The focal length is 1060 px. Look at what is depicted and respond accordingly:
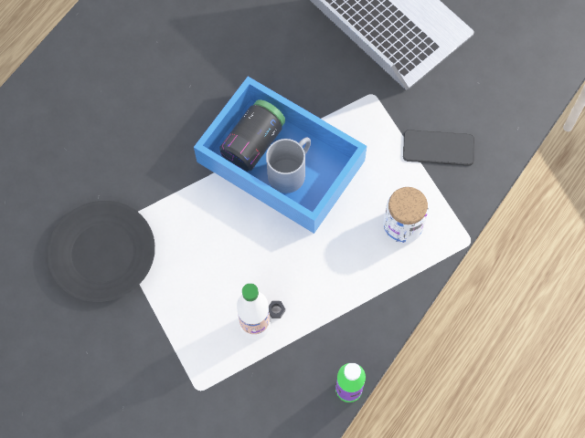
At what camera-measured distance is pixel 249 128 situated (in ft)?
7.22

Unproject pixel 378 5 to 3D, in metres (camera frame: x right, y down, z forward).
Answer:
(0.195, -0.483, 2.394)

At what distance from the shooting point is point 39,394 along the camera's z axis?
209.0cm

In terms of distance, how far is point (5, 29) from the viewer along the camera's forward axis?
11.116 feet

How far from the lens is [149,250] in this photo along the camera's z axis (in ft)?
7.15

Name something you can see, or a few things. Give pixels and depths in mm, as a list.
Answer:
- bottle [350, 382]: 1960 mm
- laptop [399, 33]: 2367 mm

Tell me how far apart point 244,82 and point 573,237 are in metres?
1.31

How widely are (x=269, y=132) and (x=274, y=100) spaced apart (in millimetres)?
79

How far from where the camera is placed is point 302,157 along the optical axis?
7.221 feet

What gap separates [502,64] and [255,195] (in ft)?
2.07

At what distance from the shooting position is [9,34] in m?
3.38

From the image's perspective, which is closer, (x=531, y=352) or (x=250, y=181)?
(x=250, y=181)

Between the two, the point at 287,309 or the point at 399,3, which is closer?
the point at 287,309

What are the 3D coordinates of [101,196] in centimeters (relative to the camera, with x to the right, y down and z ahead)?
(-40.4, -4.7, 224.3)

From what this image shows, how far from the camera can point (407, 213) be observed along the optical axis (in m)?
2.10

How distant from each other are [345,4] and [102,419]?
1060mm

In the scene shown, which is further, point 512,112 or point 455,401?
point 455,401

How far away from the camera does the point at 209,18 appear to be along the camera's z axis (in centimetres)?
240.0
